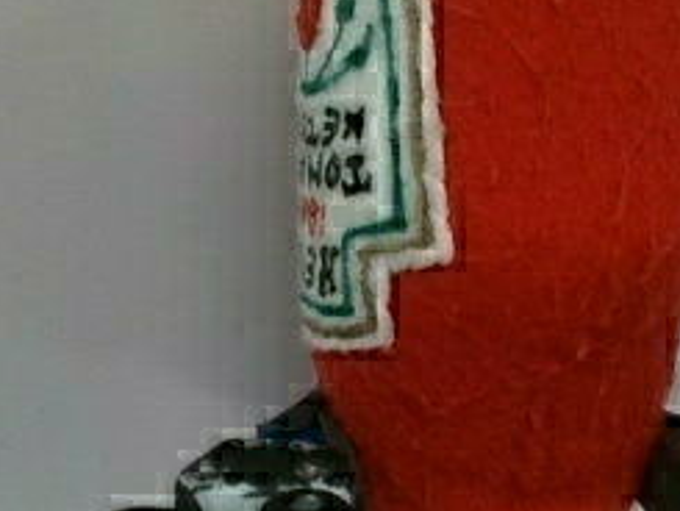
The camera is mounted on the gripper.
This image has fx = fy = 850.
Query: Pixel (115, 490) closer than 0.3 m to the lens? (yes/no)
Result: yes
Query: Looking at this photo, is pixel (642, 245) farther from the camera than pixel (267, 179)? (yes/no)
Result: no
Query: What is the distance between the camera and pixel (337, 209)? Use m.
Result: 0.132 m or so.
